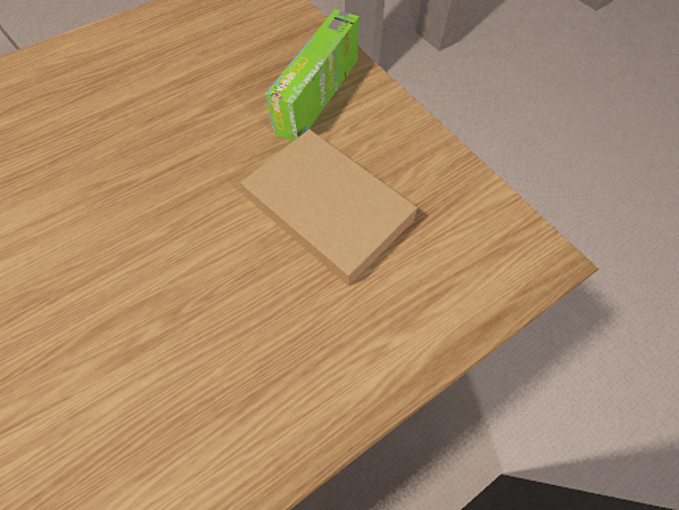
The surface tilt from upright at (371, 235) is 90 degrees.
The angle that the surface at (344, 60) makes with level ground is 90 degrees.
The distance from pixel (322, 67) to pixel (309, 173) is 133 mm.
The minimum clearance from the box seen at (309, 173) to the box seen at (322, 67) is 12 mm.
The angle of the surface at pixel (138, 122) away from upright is 90 degrees.
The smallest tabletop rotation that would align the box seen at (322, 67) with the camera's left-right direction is 63 degrees.
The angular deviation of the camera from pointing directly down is 26 degrees.
